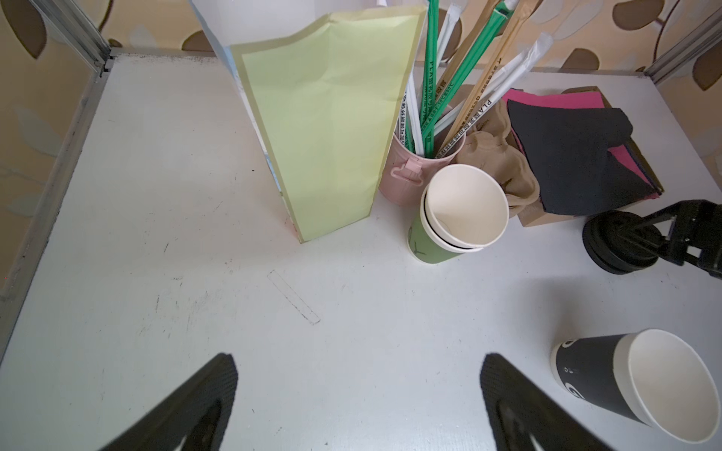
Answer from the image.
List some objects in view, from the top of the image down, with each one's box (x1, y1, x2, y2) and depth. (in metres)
brown wrapped stick: [442, 0, 537, 148], 0.241 m
brown wrapped stick: [436, 0, 498, 97], 0.277 m
green wrapped straw: [422, 0, 518, 148], 0.235 m
green wrapped straw: [420, 0, 438, 158], 0.301 m
yellow paper bag: [229, 6, 426, 242], 0.161 m
cardboard box: [518, 86, 664, 227], 0.378 m
pink paper sheet: [502, 89, 659, 198], 0.440 m
pink bucket: [379, 134, 466, 206], 0.325 m

